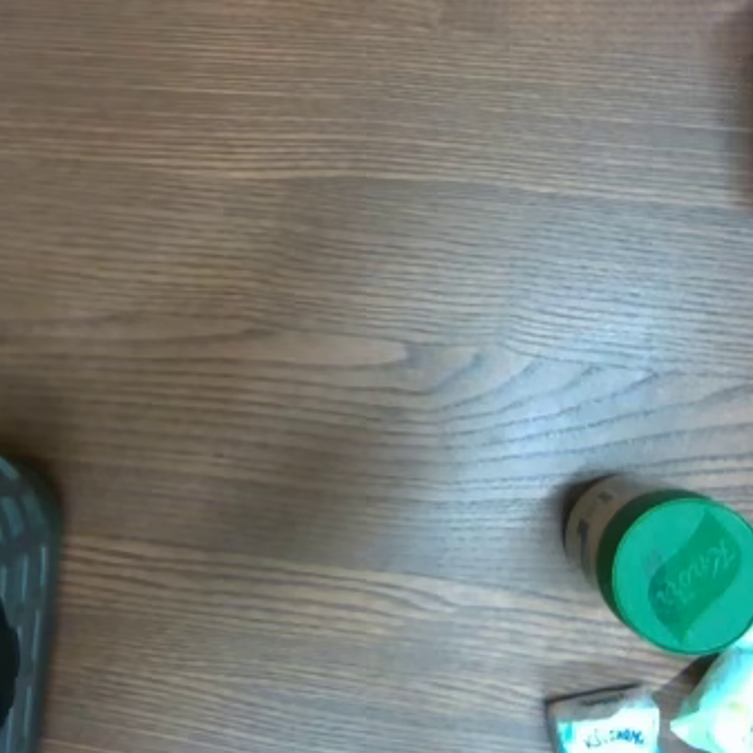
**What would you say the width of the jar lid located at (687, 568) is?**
That'd be about 0.064 m.

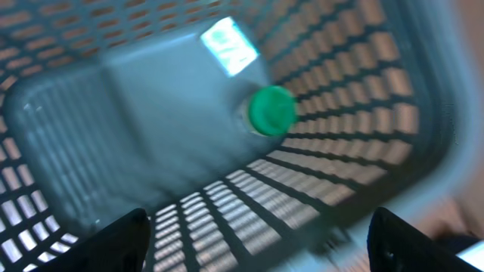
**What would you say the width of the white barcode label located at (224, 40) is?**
That'd be about 0.082 m.

